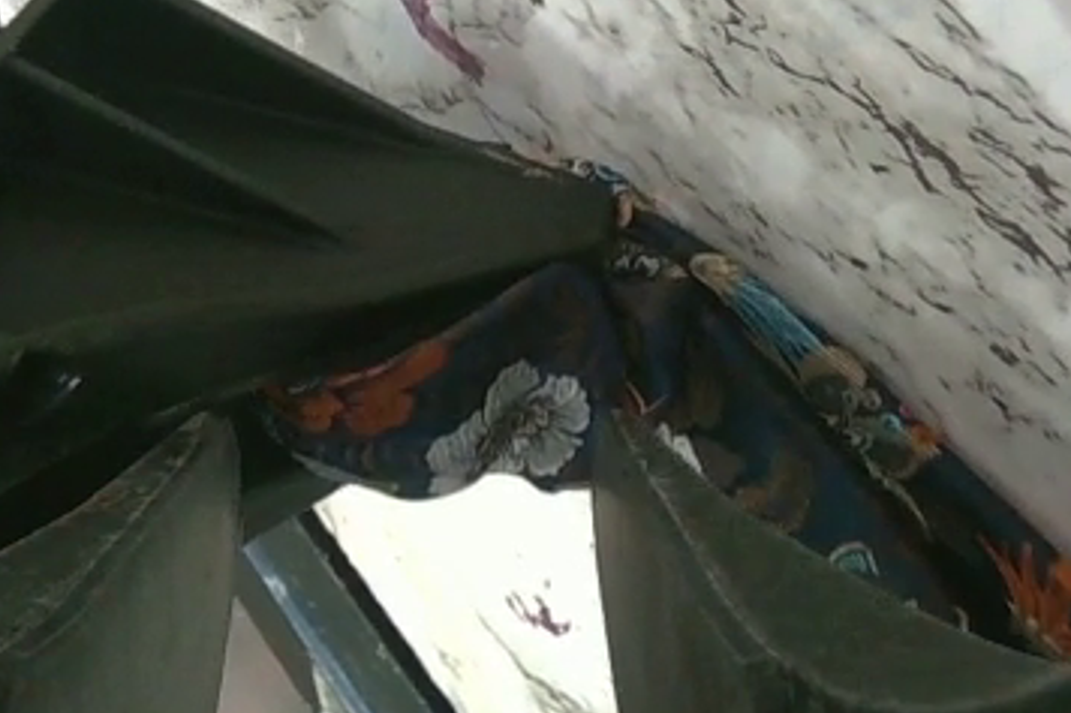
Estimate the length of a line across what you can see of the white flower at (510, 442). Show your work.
Real size ≈ 1.9 cm
Opposite edges: (475, 479), (573, 377)
Size in the image = √((573 − 475)² + (479 − 377)²) = 141 px
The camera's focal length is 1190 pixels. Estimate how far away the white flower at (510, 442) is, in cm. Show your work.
Depth = focal length × real size / size in the image = 1190 × 1.9 / 141 = 16.0 cm
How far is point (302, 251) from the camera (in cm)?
14.9
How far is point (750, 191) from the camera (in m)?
0.147
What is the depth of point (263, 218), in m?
0.150
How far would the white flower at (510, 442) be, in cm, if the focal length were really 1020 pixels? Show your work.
Depth = focal length × real size / size in the image = 1020 × 1.9 / 141 = 13.7 cm
